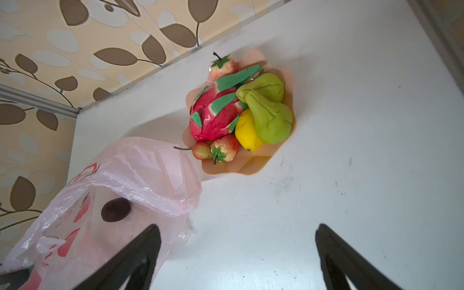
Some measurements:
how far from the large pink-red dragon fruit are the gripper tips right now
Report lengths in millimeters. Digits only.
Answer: 229
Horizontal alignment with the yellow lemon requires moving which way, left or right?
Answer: right
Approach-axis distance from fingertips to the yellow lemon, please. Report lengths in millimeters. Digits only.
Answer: 206
